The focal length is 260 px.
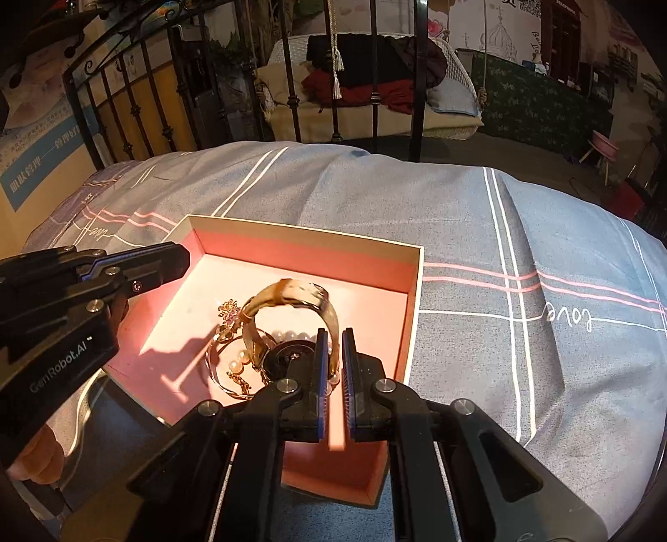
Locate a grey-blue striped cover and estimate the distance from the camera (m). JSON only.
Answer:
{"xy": [521, 250], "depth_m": 0.202}

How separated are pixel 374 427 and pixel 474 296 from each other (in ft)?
0.506

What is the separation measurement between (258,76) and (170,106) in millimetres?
691

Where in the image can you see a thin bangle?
[221,366]

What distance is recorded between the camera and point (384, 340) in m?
0.168

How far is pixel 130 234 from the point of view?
258 millimetres

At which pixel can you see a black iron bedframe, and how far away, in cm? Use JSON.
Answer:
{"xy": [375, 74], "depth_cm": 52.1}

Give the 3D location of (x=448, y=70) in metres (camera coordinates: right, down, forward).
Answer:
(0.673, -1.152, 1.035)

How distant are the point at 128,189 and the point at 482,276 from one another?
0.561m

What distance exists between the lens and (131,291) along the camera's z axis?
84 mm

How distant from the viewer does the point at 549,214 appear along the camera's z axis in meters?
0.232

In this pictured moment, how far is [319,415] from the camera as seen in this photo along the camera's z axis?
0.068m

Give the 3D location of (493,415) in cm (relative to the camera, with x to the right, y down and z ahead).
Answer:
(9.9, 8.9, 11.5)

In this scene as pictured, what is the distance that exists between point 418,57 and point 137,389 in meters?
0.805

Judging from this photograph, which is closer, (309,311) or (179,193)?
(309,311)

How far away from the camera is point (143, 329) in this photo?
0.549 feet

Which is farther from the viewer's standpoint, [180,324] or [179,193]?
[179,193]

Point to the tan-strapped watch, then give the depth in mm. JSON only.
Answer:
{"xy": [292, 324], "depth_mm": 181}

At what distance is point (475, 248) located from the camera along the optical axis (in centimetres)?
21.2

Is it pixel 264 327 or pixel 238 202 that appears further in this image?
pixel 238 202

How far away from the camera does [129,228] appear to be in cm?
26.5
